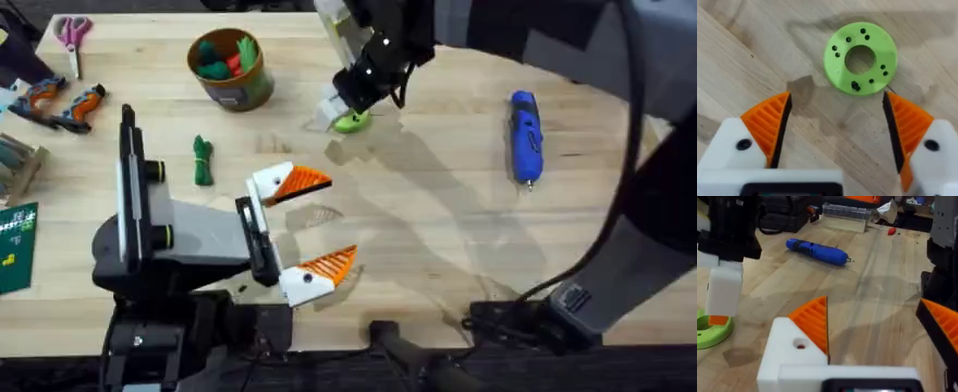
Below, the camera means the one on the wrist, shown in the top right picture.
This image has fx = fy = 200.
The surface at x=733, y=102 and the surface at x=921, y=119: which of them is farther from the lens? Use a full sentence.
Comparing how far the surface at x=733, y=102 and the surface at x=921, y=119 are from the camera, the farther is the surface at x=733, y=102.
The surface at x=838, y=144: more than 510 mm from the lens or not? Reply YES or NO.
NO.
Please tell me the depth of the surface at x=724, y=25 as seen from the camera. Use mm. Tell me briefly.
The depth of the surface at x=724, y=25 is 264 mm.
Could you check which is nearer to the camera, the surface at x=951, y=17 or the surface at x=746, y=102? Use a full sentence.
In the comparison between the surface at x=951, y=17 and the surface at x=746, y=102, the closer to the camera is the surface at x=951, y=17.
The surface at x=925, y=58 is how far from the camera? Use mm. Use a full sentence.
Along the camera's viewing axis, the surface at x=925, y=58 is 255 mm out.
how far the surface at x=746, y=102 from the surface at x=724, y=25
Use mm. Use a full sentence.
The vector from the surface at x=746, y=102 to the surface at x=724, y=25 has a length of 107 mm.
